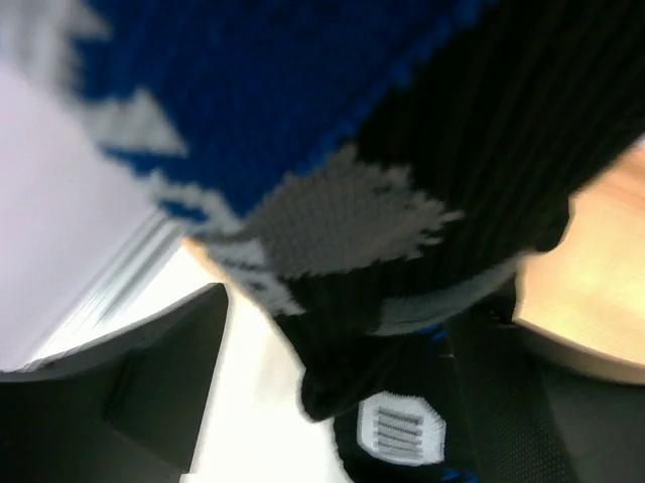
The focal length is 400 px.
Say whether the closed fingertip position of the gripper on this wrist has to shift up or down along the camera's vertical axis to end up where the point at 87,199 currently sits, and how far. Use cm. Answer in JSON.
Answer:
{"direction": "up", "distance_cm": 5.2}

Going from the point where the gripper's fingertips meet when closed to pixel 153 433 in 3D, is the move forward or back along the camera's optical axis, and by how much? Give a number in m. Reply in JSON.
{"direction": "back", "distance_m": 0.058}

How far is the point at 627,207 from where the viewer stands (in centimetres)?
30.1

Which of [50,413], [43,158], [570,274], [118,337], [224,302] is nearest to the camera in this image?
[50,413]

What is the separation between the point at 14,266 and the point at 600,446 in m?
0.34

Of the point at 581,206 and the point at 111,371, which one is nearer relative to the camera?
the point at 111,371

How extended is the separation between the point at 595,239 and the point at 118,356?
1.064 ft

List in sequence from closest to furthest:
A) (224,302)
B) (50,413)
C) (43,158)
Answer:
(50,413) < (224,302) < (43,158)

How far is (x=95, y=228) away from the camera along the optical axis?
1.039 ft

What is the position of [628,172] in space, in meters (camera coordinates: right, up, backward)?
(0.221, 0.051, -0.286)

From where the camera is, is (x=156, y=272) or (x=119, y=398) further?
(x=156, y=272)

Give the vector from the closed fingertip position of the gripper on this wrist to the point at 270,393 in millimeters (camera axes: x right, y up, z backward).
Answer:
(-38, -81, -108)

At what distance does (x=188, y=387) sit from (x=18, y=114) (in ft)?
0.74

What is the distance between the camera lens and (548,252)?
29.0 centimetres

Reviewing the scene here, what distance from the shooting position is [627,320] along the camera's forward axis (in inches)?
10.42

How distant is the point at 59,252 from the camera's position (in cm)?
29.9

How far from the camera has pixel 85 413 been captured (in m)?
0.07

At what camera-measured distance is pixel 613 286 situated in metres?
0.28

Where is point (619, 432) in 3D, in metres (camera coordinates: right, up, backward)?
(0.042, -0.027, -0.056)

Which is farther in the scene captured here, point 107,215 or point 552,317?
point 107,215

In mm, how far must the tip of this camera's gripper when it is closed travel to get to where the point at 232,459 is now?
158

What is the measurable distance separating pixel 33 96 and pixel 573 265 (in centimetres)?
37.8

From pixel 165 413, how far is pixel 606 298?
29.3 centimetres

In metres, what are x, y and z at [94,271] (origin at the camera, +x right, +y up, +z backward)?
(-0.193, -0.024, -0.323)

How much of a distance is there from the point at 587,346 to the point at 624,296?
0.05 m

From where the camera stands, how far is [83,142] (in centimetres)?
27.9

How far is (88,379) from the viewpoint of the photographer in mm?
67
